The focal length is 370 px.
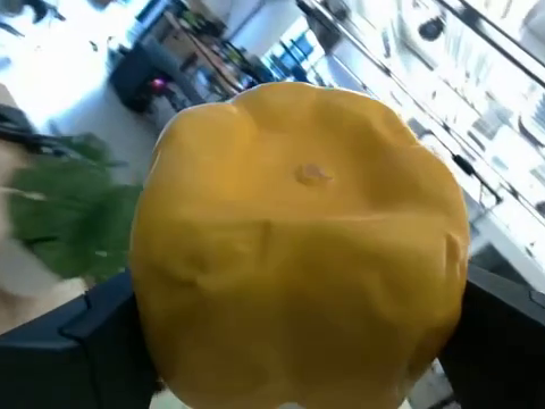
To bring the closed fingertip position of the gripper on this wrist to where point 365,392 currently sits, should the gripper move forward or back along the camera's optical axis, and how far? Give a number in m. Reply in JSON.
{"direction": "back", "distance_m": 0.034}

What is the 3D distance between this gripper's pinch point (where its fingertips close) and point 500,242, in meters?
4.591

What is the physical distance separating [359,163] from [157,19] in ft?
13.619

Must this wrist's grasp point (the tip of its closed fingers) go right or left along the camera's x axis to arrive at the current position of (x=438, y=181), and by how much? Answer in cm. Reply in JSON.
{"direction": "right", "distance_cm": 2.6}

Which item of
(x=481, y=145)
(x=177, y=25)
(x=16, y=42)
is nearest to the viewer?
(x=16, y=42)

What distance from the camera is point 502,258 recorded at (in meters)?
3.990

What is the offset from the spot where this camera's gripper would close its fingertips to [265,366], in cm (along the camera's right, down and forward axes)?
(-1.1, 1.4, -3.7)

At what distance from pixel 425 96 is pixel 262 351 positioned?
4.577 meters

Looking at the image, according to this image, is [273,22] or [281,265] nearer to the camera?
[281,265]

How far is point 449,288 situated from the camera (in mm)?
70

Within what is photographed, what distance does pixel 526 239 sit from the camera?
153.30 inches

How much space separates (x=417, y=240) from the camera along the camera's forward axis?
0.228ft

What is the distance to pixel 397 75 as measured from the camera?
4220 millimetres

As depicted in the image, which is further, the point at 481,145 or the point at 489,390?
the point at 481,145

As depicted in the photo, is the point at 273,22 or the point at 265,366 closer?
the point at 265,366

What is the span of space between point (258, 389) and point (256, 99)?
0.064 meters

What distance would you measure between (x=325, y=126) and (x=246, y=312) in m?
0.046

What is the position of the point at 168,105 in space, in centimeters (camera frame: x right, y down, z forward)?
(-103.4, -98.8, 365.6)

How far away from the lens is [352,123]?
0.283 ft

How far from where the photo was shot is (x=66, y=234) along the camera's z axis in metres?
0.365

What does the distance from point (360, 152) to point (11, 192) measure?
1.268ft

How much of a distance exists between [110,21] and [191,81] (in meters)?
1.215

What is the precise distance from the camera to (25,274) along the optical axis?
0.437m

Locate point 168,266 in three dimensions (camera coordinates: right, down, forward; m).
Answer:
(-0.019, 0.011, 0.067)

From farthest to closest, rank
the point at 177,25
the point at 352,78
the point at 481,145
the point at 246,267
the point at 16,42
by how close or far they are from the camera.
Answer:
the point at 352,78 → the point at 481,145 → the point at 177,25 → the point at 16,42 → the point at 246,267

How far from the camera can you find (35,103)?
2370 mm

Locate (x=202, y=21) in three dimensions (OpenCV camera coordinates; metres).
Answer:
(-0.720, -1.887, 3.768)
